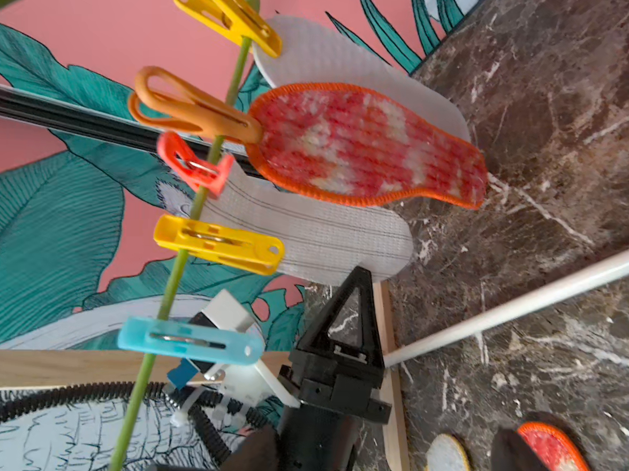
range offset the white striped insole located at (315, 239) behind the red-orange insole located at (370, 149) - 0.04 m
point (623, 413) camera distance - 0.20 m
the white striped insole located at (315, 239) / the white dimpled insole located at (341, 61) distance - 0.12 m
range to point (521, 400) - 0.26 m
